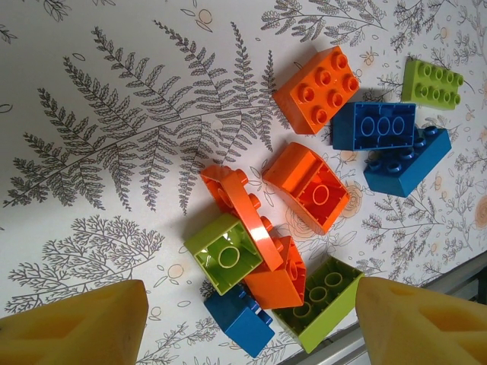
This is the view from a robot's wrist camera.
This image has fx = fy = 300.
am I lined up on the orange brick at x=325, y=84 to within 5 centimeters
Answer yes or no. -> no
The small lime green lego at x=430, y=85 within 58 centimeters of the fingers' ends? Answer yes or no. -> yes
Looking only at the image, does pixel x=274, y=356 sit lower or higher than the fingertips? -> lower
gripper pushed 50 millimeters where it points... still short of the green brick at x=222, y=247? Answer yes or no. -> yes
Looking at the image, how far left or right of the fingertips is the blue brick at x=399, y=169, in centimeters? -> right 11 centimeters
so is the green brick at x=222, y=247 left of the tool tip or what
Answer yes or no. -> yes
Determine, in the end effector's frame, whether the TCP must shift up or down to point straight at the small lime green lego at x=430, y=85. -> up
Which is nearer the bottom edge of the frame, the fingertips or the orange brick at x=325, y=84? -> the fingertips
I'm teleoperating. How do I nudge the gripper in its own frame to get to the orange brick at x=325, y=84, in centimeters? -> right 5 centimeters; up 5 centimeters; forward 12 centimeters
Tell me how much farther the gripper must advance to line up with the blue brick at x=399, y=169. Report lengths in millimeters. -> 126 millimeters
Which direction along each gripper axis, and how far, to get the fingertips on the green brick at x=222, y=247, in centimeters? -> left 1 centimeter; down 3 centimeters; forward 6 centimeters
